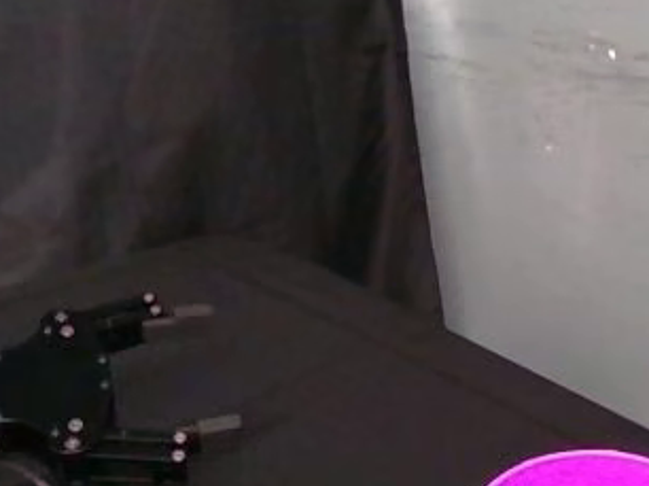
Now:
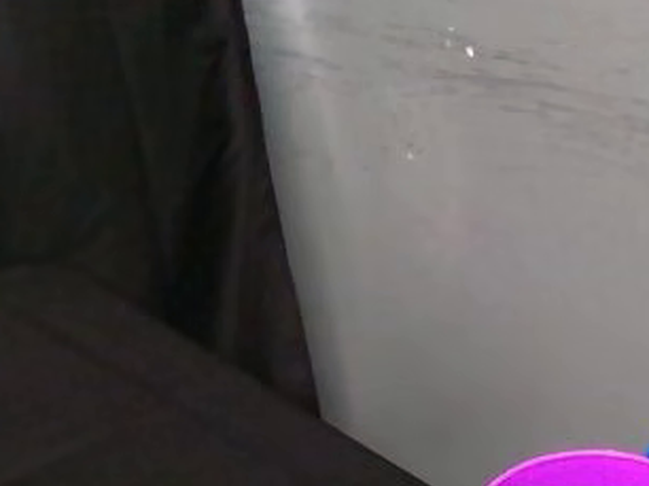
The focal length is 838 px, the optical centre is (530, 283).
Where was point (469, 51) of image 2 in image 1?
[611, 54]
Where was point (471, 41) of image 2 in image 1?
[614, 44]
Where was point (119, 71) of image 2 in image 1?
[304, 70]
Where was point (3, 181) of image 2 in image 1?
[210, 162]
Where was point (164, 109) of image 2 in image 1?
[336, 103]
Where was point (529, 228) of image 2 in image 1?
out of view
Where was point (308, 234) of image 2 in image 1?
[445, 219]
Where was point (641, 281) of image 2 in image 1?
out of view
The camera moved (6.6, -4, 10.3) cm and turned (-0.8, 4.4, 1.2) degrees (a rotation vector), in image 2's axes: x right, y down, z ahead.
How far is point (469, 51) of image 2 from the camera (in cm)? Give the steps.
Same point in image 1: (611, 54)
Lens distortion: small
Without the rotation = (611, 54) rotated by (0.8, -4.4, -1.2) degrees = (542, 41)
Shift in x = 542 - 469 = 73 px
Pixels from centre = 542 - 530 = 12 px
Depth = (focal length * move right - pixels from centre * move ahead) / shift = (838 * 6.6 - 12 * 10.3) / 73 = (5530.8 - 123.6) / 73 = 5407.2 / 73 = 74.1 cm
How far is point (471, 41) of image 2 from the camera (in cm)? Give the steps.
Same point in image 1: (614, 44)
Lens distortion: small
Without the rotation = (614, 44) rotated by (0.8, -4.4, -1.2) degrees = (544, 31)
Shift in x = 544 - 471 = 73 px
Pixels from centre = 544 - 530 = 14 px
Depth = (focal length * move right - pixels from centre * move ahead) / shift = (838 * 6.6 - 14 * 10.3) / 73 = (5530.8 - 144.2) / 73 = 5386.6 / 73 = 73.8 cm
